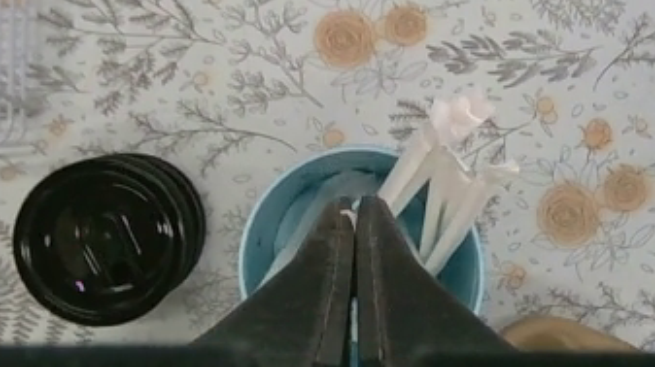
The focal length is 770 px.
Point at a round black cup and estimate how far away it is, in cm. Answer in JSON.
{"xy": [111, 230], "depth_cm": 41.7}
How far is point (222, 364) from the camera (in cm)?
3.5
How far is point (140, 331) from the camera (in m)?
0.470
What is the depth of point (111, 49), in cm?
49.6
